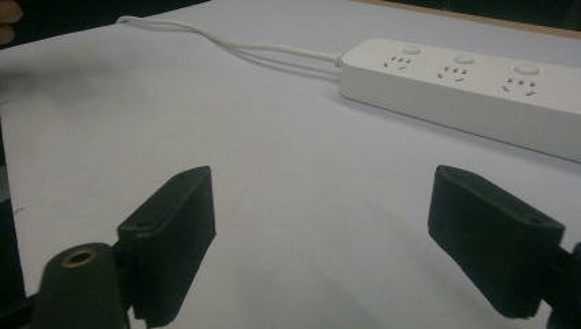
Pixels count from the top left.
[request] How much distance separates the camera from point (546, 119)? In centimeters, please.
[reply] About 17.7 centimetres
[request] how about point (141, 270), is it farther than 13 centimetres from the camera
Write 1 for yes and 0 for no.
[reply] 0
[request] checking depth order, point (174, 221) or point (418, 236) nearer the camera?
[reply] Point (174, 221)
[request] Figure out whether point (159, 129) or point (66, 195) is nearer the camera.
[reply] Point (66, 195)
